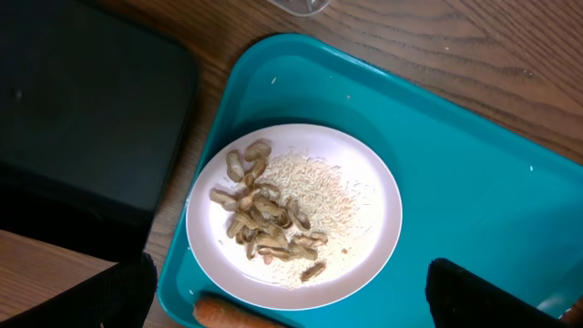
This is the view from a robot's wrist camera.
Would panning the wrist camera slightly left bring the teal tray at (490, 188) nearer the image centre? No
One statement says the teal tray at (490, 188) is right of the image centre; another says it is left. Which should be accepted, the second or the first? The first
